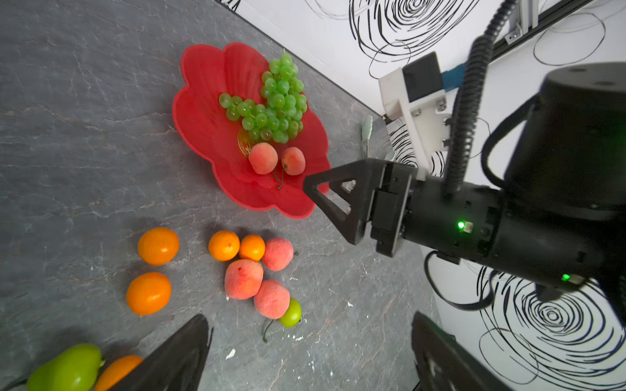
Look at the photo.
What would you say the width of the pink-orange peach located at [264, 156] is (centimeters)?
3.9

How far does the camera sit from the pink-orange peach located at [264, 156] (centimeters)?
30.7

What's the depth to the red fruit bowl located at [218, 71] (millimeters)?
301

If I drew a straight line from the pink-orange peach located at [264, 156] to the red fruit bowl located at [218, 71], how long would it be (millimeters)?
126

